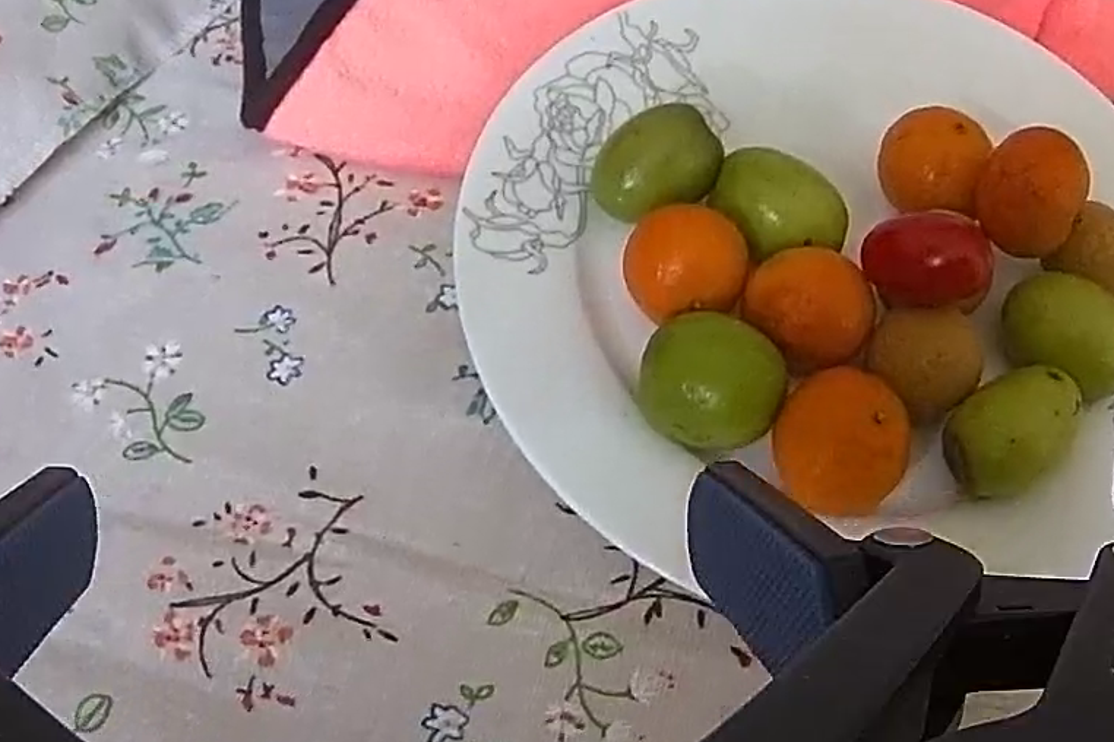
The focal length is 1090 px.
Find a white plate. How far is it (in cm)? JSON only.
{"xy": [803, 63], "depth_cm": 30.5}
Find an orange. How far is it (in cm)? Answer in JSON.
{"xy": [689, 254], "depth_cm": 24.2}
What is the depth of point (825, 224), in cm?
24.9
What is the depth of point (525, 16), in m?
0.325
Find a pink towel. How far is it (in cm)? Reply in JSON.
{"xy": [380, 57], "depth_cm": 31.7}
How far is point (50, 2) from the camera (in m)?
0.357
